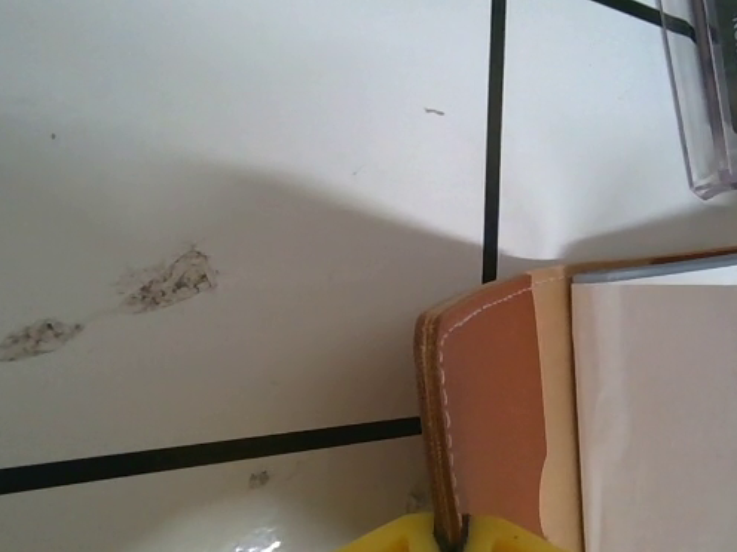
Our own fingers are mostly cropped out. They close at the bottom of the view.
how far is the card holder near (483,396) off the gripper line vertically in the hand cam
Go 0.008 m up.
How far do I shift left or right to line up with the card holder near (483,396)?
0.007 m right to line up with the card holder near (483,396).
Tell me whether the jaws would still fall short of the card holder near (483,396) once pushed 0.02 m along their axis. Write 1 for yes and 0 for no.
1
